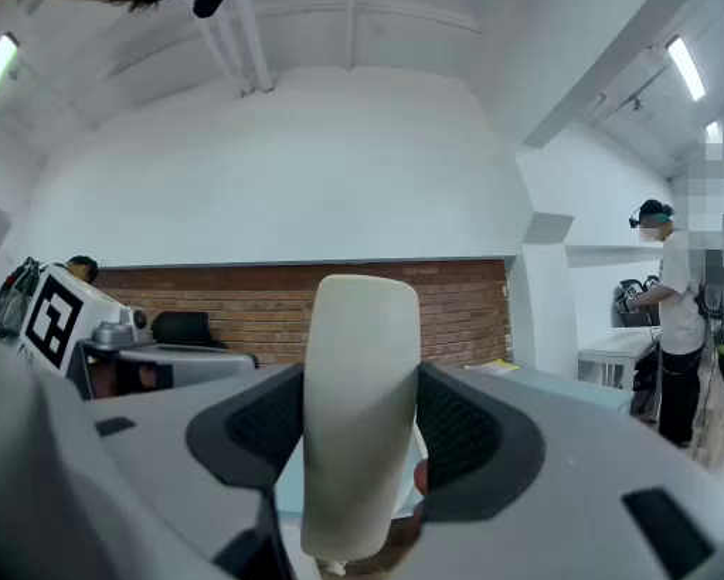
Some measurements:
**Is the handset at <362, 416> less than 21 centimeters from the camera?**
Yes

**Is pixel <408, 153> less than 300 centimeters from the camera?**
Yes

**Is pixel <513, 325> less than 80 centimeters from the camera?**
No

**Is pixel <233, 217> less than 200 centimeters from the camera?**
Yes

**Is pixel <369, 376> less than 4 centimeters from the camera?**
No

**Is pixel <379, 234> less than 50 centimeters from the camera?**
No

